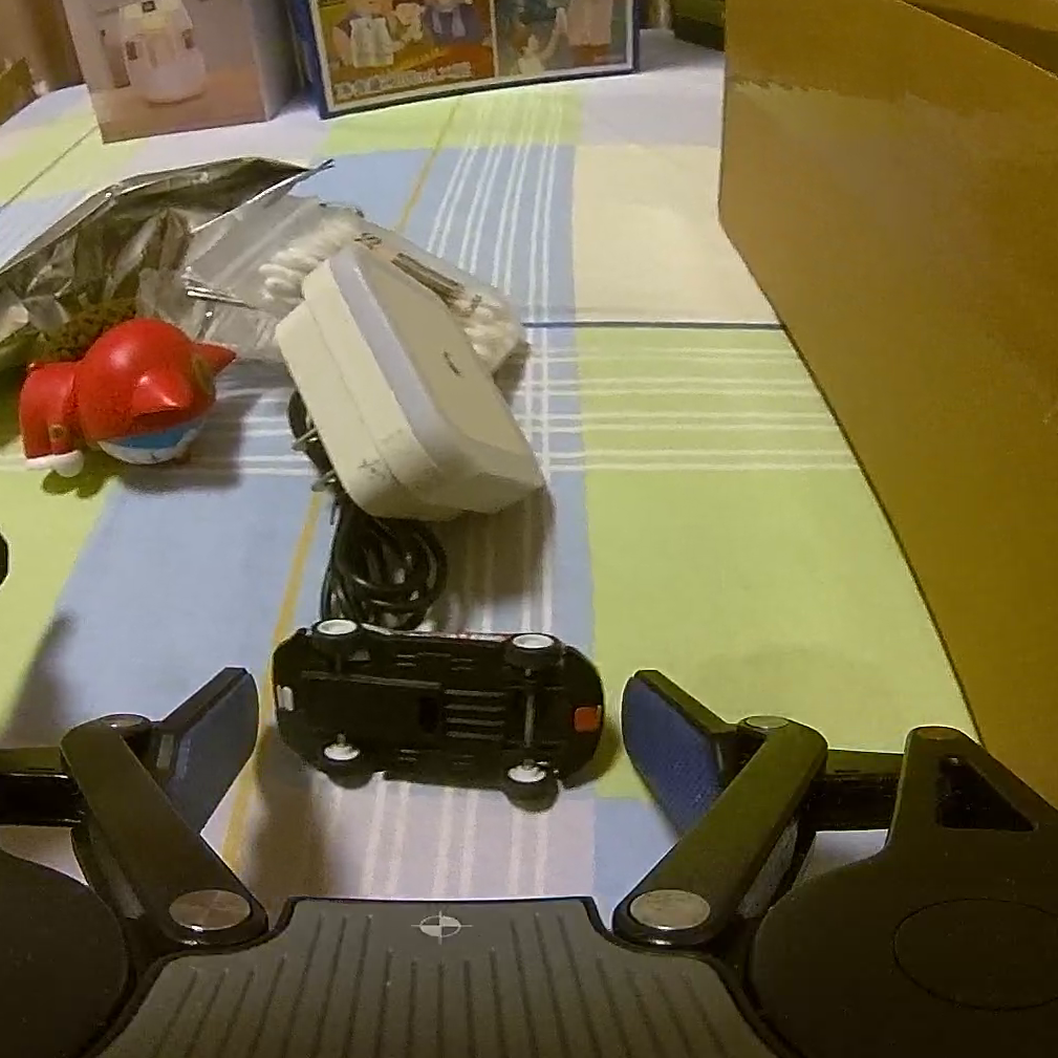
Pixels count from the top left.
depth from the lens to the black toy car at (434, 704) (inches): 6.0
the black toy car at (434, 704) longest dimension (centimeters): 6.6
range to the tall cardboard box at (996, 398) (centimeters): 13.3
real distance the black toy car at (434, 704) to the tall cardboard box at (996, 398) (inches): 5.2
